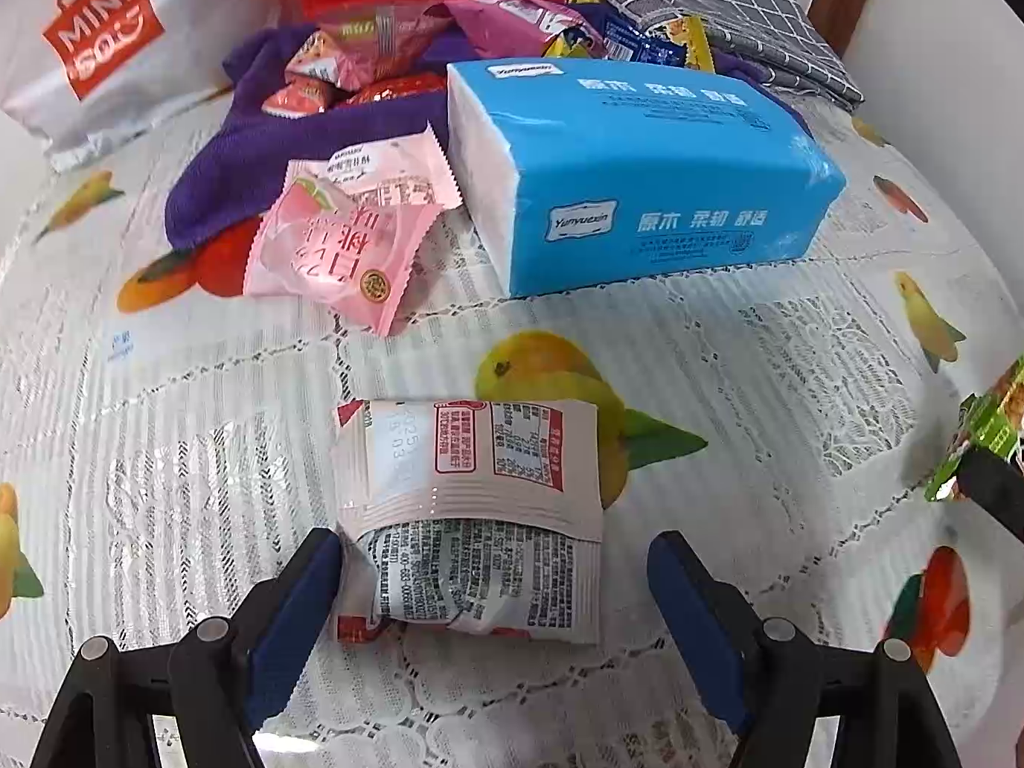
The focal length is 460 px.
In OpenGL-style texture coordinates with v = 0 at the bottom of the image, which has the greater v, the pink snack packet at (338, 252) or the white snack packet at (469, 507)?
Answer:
The pink snack packet
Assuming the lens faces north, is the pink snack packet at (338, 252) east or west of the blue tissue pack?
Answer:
West
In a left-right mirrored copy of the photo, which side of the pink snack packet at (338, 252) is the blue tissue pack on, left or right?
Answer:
Left
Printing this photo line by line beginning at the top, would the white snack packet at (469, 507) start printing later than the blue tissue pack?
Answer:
Yes
